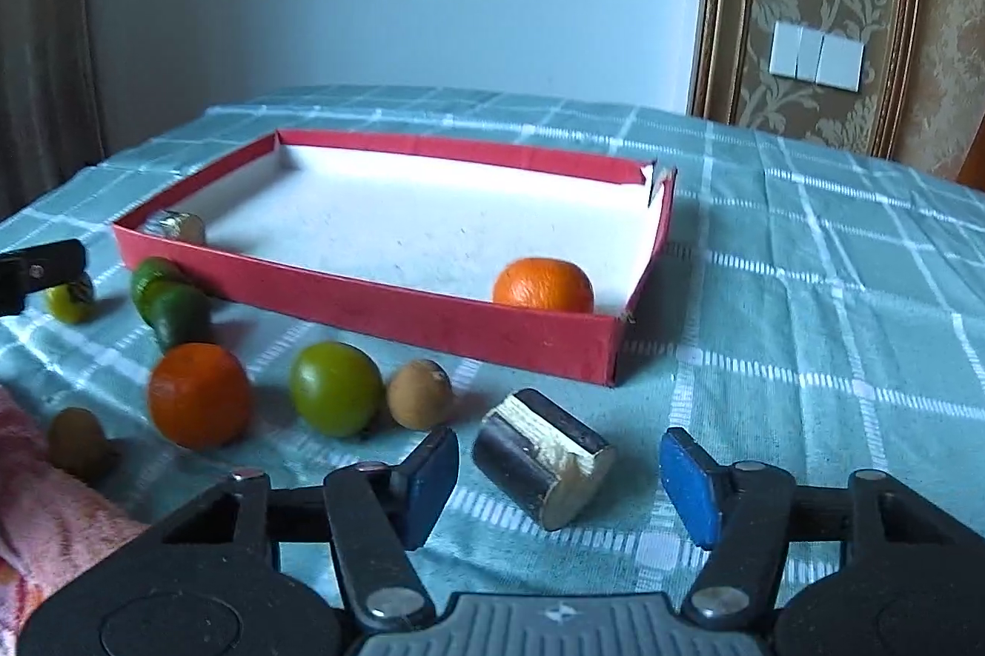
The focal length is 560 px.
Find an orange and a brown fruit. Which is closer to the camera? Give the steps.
Orange: at (200, 393), depth ~ 16.7 cm
Brown fruit: at (418, 389), depth ~ 19.1 cm
Comparison: 16.7 < 19.1
Closer to the camera: orange
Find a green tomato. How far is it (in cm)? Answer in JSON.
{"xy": [336, 386], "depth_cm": 18.0}
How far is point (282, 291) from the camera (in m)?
0.24
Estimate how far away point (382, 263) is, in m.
0.30
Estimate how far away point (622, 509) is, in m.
0.18
